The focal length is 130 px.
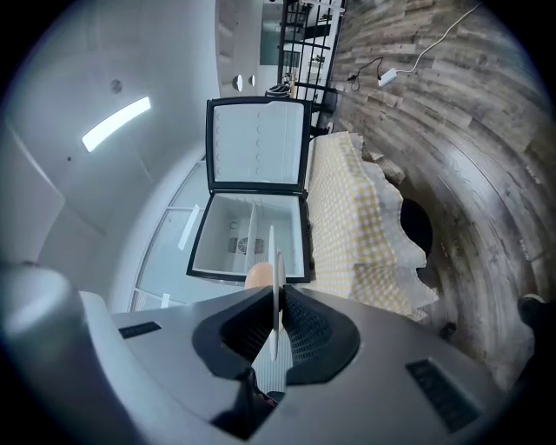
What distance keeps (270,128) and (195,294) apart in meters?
1.405

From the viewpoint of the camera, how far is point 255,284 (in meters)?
0.140

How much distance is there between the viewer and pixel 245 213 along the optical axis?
2.478 feet

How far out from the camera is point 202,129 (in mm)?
2414

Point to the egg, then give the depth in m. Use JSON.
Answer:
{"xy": [256, 276], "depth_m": 0.143}

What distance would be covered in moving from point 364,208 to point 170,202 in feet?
7.325

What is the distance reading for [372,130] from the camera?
0.962m

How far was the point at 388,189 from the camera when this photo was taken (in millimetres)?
246

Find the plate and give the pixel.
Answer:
[276, 260]

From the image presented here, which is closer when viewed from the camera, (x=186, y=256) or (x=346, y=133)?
(x=346, y=133)

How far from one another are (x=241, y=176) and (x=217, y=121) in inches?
10.75

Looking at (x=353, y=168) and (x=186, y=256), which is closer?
(x=353, y=168)

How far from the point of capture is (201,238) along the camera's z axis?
0.506 meters

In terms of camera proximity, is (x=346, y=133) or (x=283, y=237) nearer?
(x=346, y=133)

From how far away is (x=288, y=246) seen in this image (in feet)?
2.382

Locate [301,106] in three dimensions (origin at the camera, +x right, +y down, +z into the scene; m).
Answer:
(0.090, -0.464, 0.421)

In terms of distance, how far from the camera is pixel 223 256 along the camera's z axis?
2.194ft

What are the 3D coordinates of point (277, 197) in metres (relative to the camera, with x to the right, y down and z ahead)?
(-0.005, -0.124, 0.646)

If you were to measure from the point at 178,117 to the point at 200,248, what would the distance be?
133.82 inches
